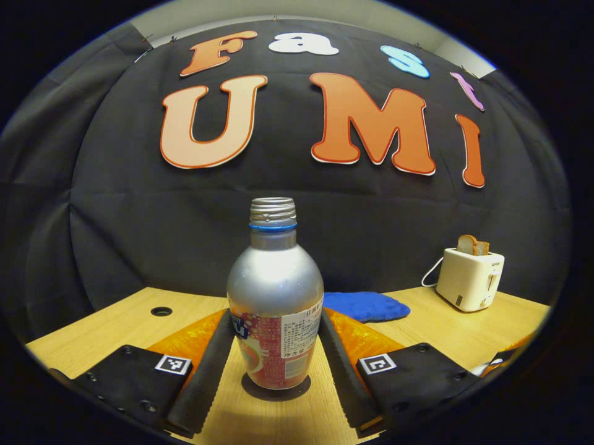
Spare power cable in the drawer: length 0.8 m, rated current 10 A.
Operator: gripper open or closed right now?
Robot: Open, fingers apart
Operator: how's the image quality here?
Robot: It's reasonably sharp and well lit, with strong fisheye distortion and black corners.
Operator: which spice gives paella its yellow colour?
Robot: Saffron
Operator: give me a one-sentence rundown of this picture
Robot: A silver bottle with a pinkish label stands on a wooden table, with a blue cloth and a white toaster behind it and colourful letters on a black curtain.
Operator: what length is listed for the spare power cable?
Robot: The spare power cable is listed as 0.8 m long.
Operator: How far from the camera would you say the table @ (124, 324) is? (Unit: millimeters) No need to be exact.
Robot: 229 mm
